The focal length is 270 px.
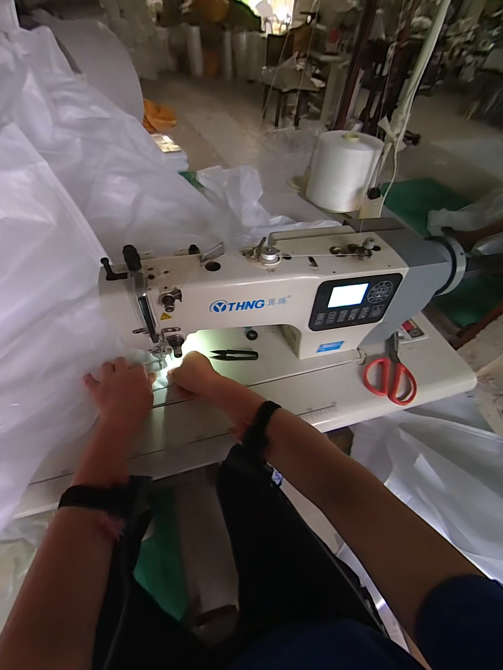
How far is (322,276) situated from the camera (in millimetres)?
393

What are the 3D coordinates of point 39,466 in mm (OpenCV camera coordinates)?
(-321, 199, 403)

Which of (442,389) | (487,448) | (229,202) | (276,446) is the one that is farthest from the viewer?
(229,202)

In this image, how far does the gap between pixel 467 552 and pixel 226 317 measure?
0.671 meters

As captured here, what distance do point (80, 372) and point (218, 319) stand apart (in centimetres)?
25.2

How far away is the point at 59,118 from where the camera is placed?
0.827 meters

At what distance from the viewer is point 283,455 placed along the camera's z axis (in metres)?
0.342

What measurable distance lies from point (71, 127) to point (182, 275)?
89.1 cm

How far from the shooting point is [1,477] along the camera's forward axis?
1.229 feet

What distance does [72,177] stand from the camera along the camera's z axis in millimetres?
763

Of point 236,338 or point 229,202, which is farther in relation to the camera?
point 229,202

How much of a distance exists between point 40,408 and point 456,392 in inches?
30.37

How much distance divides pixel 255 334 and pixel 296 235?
0.755 ft

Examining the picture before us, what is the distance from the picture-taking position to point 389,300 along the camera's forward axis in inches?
18.29

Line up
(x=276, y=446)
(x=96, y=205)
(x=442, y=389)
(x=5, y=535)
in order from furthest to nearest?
(x=96, y=205) > (x=442, y=389) > (x=5, y=535) > (x=276, y=446)

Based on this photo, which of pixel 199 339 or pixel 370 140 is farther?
pixel 370 140

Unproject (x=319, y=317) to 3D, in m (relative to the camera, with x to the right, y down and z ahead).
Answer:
(0.115, -0.030, 0.450)

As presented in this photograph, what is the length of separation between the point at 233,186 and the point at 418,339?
164.4cm

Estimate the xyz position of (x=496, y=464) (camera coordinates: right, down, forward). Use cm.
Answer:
(60.3, 31.9, 65.6)

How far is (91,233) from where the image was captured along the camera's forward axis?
1.659 feet

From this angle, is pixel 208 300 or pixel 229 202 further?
pixel 229 202

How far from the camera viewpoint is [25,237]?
1.416 feet

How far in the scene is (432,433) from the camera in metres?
0.710
